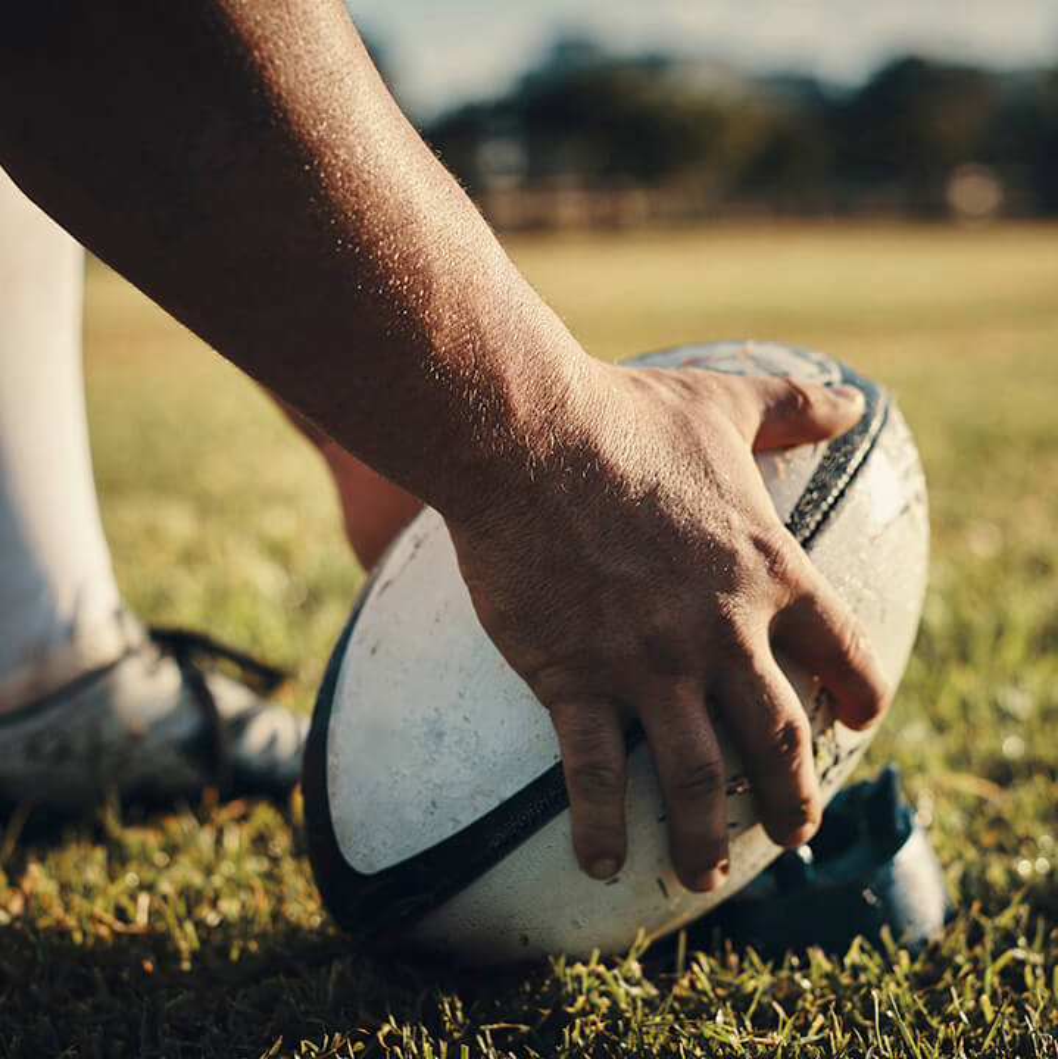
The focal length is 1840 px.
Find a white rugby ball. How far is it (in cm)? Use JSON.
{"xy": [490, 747], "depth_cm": 65.9}
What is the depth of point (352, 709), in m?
0.694
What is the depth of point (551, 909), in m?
0.663
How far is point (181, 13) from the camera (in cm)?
50.1
